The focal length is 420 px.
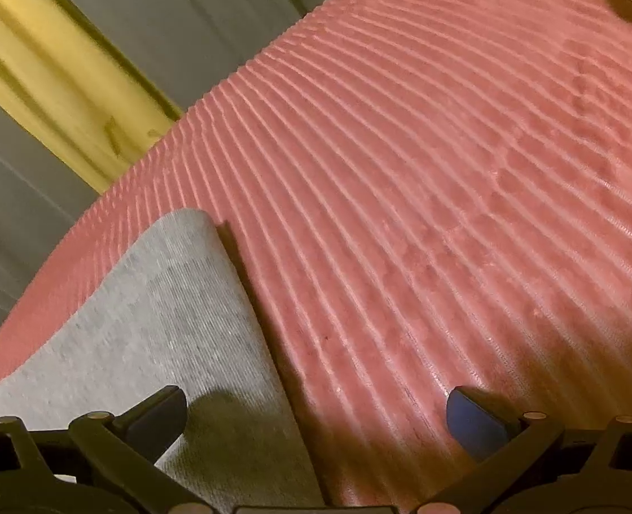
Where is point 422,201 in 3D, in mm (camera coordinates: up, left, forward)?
(29, -55, 216)

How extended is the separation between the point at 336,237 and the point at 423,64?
0.152 meters

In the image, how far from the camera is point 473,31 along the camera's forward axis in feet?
0.890

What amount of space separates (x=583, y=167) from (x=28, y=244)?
4.052 ft

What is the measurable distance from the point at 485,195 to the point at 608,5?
0.632 feet

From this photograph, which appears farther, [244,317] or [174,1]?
[174,1]

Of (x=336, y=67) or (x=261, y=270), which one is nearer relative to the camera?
(x=261, y=270)

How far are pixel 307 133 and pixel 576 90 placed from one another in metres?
0.190

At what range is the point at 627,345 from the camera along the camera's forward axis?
125 millimetres

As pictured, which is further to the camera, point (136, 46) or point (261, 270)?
point (136, 46)

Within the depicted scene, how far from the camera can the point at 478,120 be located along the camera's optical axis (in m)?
0.225

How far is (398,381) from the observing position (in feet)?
0.557

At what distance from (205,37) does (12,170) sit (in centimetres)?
60.6

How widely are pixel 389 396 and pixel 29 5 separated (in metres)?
1.121

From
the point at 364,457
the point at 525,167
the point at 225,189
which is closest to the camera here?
the point at 364,457

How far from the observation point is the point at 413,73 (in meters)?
0.280

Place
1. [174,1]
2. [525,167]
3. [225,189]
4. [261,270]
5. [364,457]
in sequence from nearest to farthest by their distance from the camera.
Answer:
1. [364,457]
2. [525,167]
3. [261,270]
4. [225,189]
5. [174,1]

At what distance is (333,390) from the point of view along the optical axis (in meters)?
0.184

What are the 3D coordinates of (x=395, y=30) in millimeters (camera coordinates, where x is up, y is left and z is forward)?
(198, -69, 329)

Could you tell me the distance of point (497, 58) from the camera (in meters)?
0.243

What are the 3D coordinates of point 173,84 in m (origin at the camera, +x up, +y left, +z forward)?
(0.439, 0.354, 0.971)

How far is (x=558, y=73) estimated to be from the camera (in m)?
0.209

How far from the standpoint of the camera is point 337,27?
1.287ft
